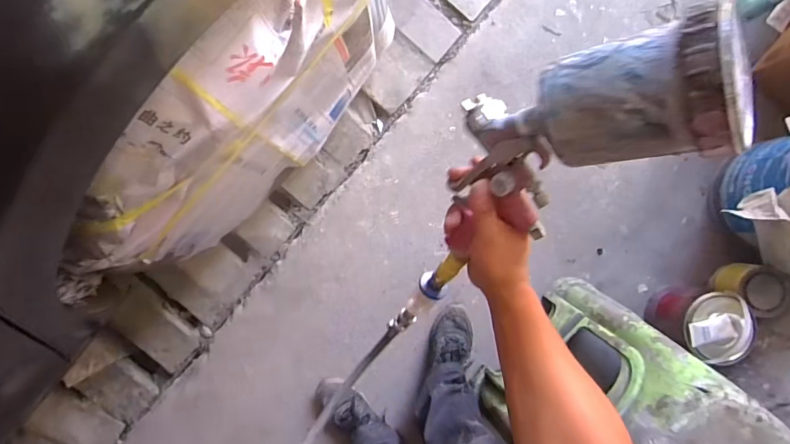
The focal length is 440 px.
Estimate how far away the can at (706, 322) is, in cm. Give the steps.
Edges: (644, 319), (756, 329)
Physical size ≈ 25.7 cm
Apparent size = √((756 - 644)² + (329 - 319)²) = 112 px
Depth = focal length · physical size / apparent size = 440 · 25.7 / 112 = 101.0 cm
